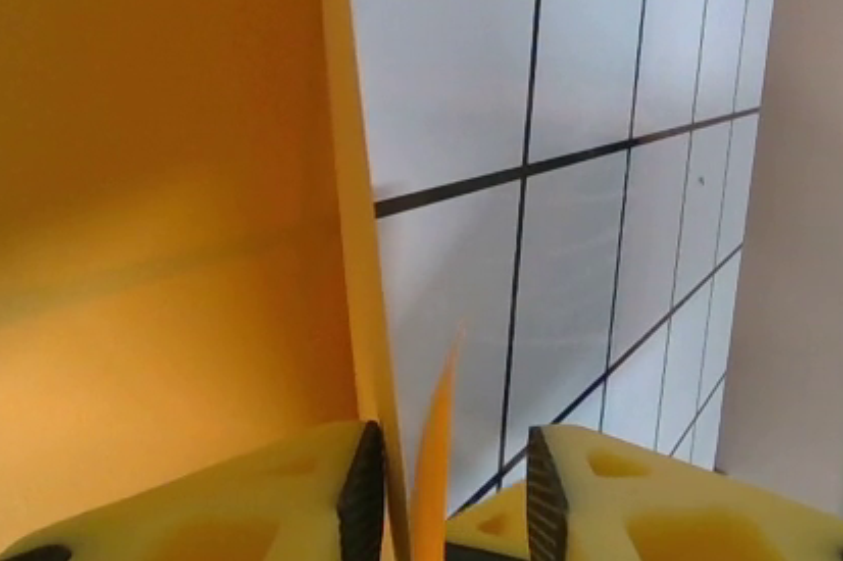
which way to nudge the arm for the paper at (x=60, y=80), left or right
Left.
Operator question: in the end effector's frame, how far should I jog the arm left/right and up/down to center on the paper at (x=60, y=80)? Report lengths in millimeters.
The gripper should go 54 millimeters left and 34 millimeters up.
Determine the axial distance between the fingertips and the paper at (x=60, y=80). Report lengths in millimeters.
34 millimeters or so.
